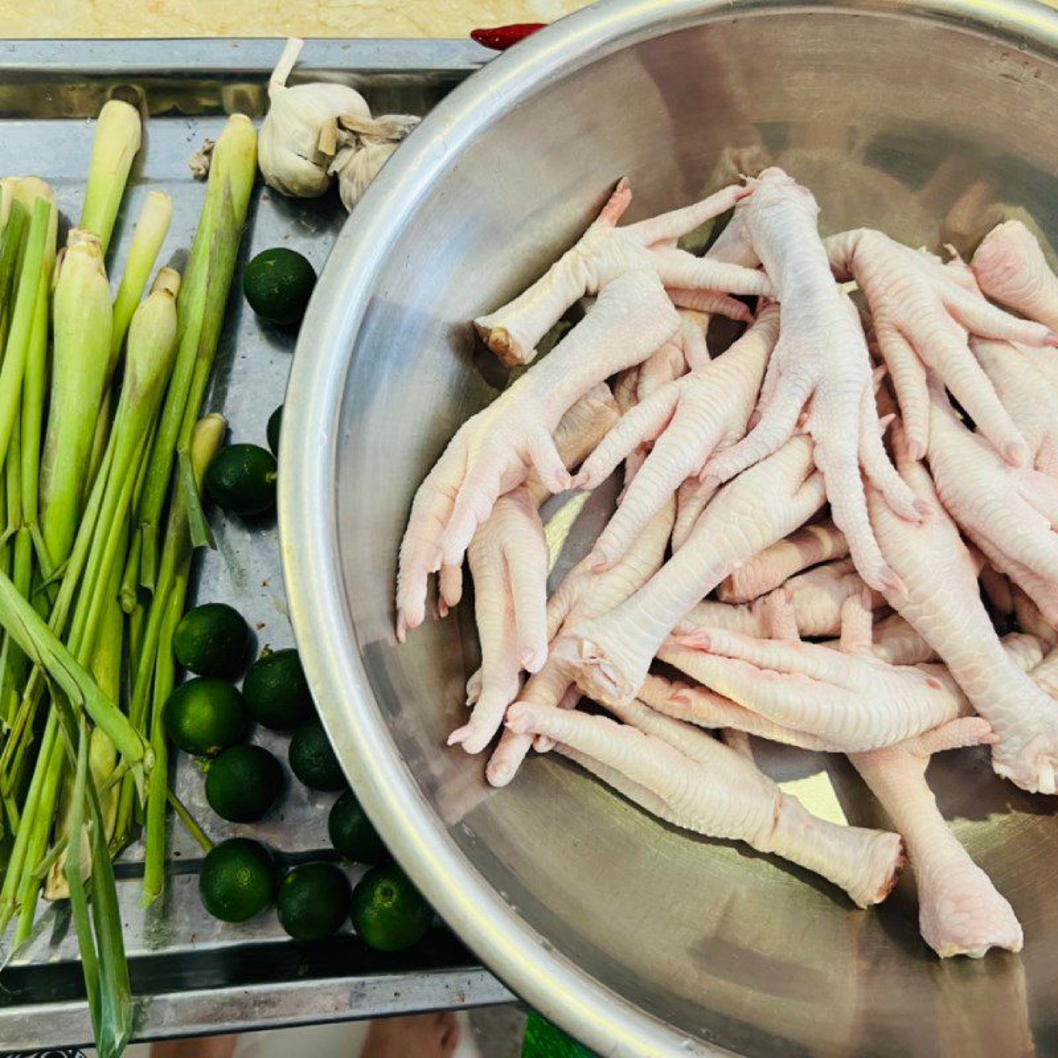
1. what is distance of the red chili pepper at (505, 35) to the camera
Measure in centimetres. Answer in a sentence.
The z-distance from the camera to the red chili pepper at (505, 35) is 62.1 cm.
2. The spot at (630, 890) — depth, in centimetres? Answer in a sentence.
The spot at (630, 890) has a depth from the camera of 49.4 cm.
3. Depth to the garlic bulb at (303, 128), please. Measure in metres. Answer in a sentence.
Looking through the camera, the garlic bulb at (303, 128) is about 0.601 m away.
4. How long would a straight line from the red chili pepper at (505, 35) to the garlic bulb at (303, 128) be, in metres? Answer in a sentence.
A string stretched from the red chili pepper at (505, 35) to the garlic bulb at (303, 128) would measure 0.106 m.
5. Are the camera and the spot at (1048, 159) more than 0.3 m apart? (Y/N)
Y
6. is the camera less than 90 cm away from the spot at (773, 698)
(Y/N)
Y
